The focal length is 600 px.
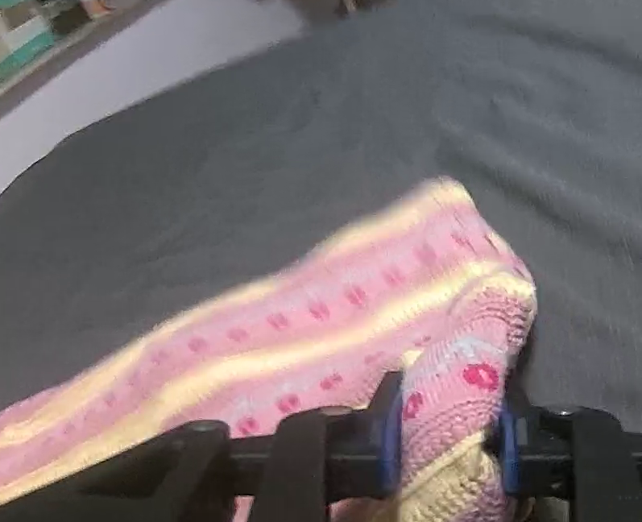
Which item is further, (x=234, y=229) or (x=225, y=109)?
(x=225, y=109)

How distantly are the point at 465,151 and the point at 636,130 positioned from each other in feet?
0.282

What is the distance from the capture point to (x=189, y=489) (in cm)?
7.5

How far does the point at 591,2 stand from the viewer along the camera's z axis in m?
0.383

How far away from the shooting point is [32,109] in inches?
38.38

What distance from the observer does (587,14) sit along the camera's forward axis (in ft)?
1.198

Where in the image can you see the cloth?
(279,329)

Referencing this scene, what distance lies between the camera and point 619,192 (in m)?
0.211

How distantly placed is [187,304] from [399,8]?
43.3cm

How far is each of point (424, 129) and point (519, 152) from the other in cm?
7.6

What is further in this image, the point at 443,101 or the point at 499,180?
the point at 443,101

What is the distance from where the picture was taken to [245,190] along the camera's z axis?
1.231ft

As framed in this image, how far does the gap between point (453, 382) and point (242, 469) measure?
0.053m

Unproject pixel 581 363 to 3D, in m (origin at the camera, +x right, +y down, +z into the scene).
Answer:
(0.077, 0.031, 0.164)

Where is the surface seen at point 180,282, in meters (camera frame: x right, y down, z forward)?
(-0.078, 0.012, 0.323)

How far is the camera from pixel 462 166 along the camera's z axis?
27.8 centimetres

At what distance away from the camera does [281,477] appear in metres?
0.077
